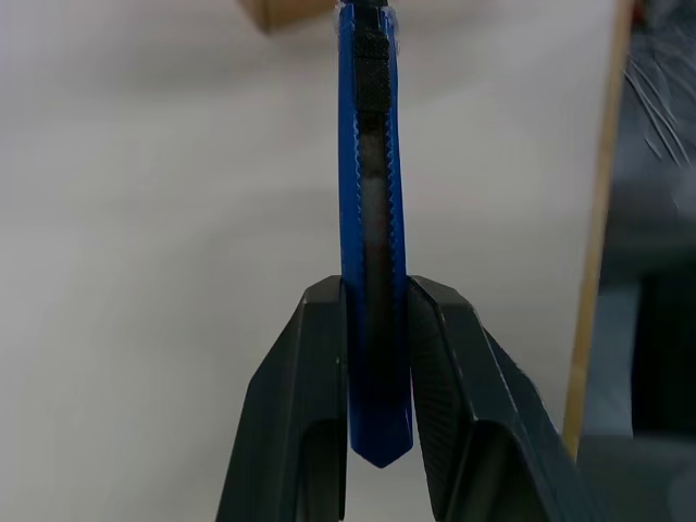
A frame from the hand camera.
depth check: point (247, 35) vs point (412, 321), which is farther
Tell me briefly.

Point (247, 35) lies farther out.

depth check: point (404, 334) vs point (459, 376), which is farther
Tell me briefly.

Point (404, 334) lies farther out.

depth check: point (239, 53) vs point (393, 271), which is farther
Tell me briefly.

Point (239, 53) lies farther out.

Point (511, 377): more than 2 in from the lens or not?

yes

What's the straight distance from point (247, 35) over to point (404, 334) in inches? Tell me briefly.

Best guess: 7.0 in.

